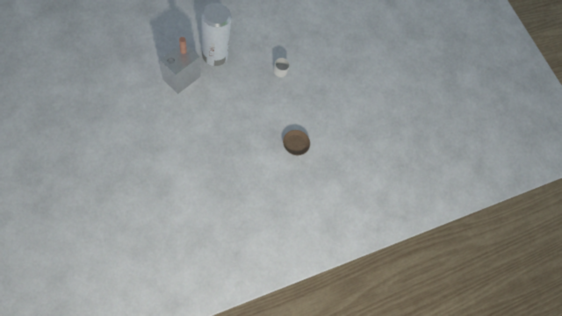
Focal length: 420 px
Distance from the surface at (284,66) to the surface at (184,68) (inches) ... 8.6
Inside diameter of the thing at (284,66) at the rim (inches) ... 1.1
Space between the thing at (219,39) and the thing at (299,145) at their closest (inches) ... 7.8
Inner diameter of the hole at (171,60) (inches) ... 0.5
